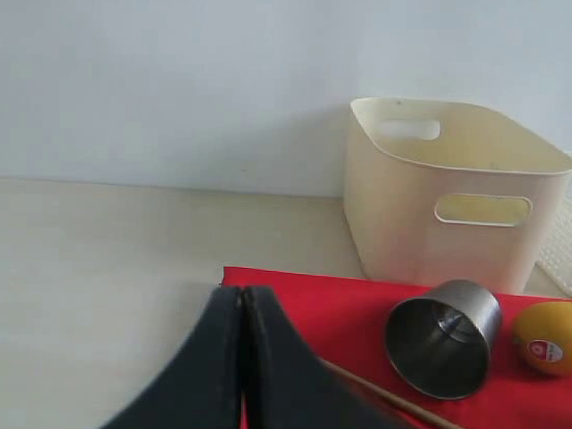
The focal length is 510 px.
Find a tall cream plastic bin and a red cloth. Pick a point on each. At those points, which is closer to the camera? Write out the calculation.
Tall cream plastic bin: pixel (455, 190), depth ~ 42.9 cm
Red cloth: pixel (520, 411), depth ~ 35.5 cm
Comparison: 35.5 < 42.9
Closer: red cloth
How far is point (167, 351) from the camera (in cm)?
40.8
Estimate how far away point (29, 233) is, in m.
0.569
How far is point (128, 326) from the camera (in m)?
0.434
